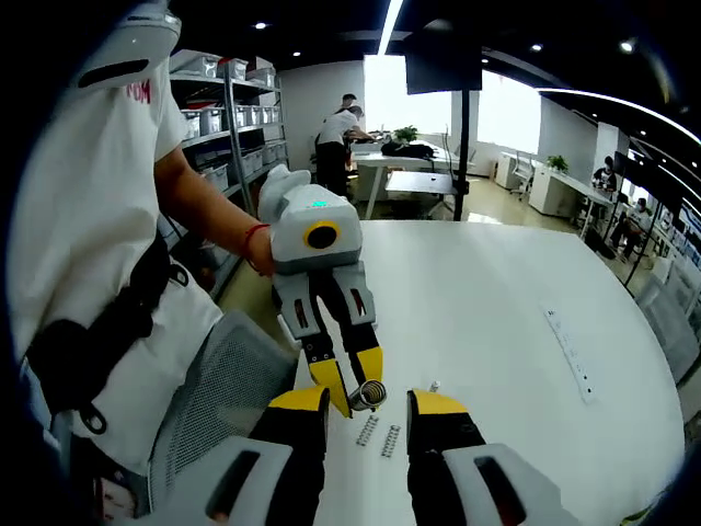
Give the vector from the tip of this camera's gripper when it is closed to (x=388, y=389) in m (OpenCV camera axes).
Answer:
(0.041, 0.117, 0.229)

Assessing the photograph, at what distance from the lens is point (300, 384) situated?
0.363 metres

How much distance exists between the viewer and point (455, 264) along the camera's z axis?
610 millimetres

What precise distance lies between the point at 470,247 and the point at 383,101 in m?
4.079

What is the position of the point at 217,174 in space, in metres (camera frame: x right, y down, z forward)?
(-1.165, -0.864, 1.485)

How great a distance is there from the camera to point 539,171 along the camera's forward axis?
104.43 inches

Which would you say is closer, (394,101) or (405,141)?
(405,141)

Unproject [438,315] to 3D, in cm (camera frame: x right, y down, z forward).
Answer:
(16.6, 7.2, 47.6)

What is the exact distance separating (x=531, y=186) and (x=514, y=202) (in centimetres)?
56.8

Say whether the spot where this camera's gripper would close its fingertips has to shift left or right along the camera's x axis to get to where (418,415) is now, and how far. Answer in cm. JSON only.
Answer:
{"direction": "right", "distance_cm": 1.8}

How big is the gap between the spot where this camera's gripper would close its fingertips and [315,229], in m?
0.111

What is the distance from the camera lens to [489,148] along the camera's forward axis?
11.980 feet

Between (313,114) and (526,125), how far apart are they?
434.9 cm

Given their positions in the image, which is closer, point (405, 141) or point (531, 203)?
point (405, 141)

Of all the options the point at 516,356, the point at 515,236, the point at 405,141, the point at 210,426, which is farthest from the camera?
the point at 405,141

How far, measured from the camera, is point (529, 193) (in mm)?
3230

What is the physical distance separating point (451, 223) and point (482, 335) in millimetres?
520

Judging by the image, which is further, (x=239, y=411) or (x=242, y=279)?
(x=242, y=279)

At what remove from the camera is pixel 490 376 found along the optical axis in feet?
1.156

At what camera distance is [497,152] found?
12.037 feet

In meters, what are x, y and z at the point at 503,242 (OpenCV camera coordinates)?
(0.502, -0.136, 0.707)

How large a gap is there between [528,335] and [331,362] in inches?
18.33

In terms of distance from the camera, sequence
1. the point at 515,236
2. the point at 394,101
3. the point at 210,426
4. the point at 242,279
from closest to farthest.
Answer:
the point at 210,426, the point at 515,236, the point at 242,279, the point at 394,101

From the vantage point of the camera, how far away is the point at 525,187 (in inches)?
126.28

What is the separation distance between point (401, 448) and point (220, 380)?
28.2 cm

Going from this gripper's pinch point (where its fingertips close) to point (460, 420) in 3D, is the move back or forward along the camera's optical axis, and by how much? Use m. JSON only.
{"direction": "back", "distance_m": 0.055}

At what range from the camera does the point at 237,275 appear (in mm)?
1825
